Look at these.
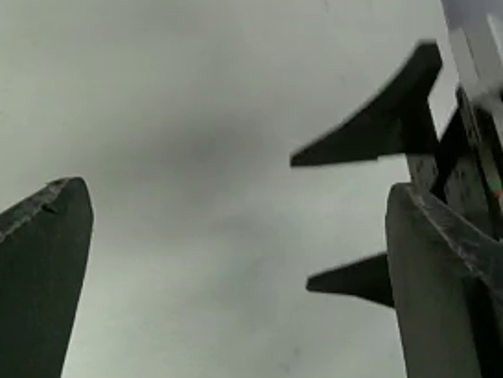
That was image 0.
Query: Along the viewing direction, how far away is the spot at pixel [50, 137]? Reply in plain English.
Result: I'd estimate 44.9 cm.
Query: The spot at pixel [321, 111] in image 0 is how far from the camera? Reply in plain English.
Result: About 61.8 cm from the camera.
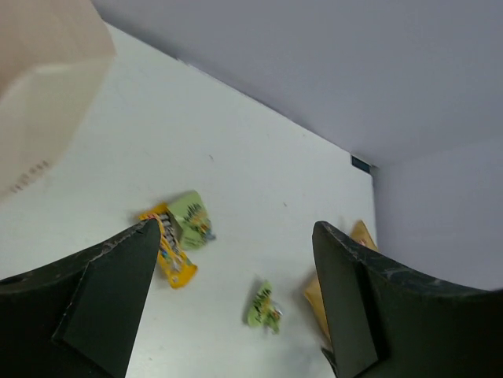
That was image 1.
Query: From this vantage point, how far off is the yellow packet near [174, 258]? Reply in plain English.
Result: 46.6 cm from the camera.
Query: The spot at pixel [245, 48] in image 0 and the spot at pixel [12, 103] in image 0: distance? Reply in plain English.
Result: About 20.1 cm apart.
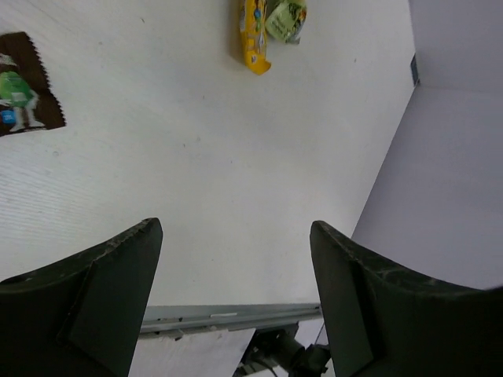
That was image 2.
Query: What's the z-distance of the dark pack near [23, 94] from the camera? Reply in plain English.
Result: It's 19.6 cm away.
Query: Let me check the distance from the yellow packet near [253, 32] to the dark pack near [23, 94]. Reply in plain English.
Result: About 21.3 cm.
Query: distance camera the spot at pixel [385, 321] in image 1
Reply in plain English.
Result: About 7.1 cm from the camera.
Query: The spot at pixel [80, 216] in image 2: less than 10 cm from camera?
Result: nope
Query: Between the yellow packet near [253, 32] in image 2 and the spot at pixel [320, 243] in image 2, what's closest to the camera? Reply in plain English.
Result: That's the spot at pixel [320, 243] in image 2.
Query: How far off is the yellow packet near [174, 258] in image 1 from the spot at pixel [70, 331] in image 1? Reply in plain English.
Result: approx 40.0 cm
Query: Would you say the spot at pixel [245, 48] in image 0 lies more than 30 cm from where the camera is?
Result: yep
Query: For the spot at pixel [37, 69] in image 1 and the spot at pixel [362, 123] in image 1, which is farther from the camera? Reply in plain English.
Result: It would be the spot at pixel [362, 123] in image 1.
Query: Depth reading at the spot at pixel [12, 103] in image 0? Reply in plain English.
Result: It's roughly 43.2 cm from the lens.
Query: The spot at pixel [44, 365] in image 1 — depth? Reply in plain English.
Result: Roughly 7.1 cm.
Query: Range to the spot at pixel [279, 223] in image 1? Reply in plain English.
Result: Its depth is about 66.6 cm.
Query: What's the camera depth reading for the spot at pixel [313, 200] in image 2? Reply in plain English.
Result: 60.5 cm, roughly.
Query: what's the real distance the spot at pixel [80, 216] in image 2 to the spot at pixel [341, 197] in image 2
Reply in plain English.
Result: Looks like 57.5 cm.
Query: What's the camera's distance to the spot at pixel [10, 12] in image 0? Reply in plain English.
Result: 43.3 cm or so.
